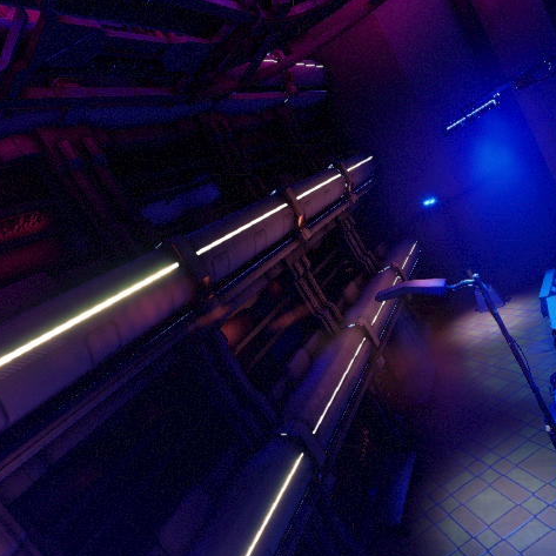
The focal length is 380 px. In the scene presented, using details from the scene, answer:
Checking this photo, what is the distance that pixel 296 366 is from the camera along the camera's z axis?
10.1 metres

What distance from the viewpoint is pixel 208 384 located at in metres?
7.71

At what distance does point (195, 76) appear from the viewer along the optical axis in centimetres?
886

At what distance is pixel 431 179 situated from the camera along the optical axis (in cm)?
1880

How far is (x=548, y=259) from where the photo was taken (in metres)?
19.2

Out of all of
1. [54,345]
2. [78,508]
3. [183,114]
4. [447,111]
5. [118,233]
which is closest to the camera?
[54,345]

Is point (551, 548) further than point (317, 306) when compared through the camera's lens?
No

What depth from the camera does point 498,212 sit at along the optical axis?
18.7 m

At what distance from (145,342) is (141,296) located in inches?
33.7

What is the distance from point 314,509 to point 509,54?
623 inches

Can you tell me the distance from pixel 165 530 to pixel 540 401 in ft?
24.3

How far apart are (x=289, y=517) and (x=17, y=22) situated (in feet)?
28.5

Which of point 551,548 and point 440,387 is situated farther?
point 440,387

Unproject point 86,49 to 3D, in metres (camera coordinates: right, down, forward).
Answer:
(-2.85, -3.33, 5.71)

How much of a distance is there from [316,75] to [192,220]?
1186 cm

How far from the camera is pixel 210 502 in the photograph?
6593 millimetres

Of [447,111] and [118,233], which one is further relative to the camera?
[447,111]

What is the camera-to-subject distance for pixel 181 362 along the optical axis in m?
7.68

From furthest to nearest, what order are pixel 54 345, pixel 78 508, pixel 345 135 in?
1. pixel 345 135
2. pixel 78 508
3. pixel 54 345

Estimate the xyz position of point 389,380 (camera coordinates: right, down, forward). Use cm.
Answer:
(431, 405, 1474)

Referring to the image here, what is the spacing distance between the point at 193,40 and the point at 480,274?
17102 mm

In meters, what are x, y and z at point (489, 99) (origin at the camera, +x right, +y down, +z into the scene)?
(2.87, -2.41, 5.73)

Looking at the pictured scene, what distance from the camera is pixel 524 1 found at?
13.8 meters
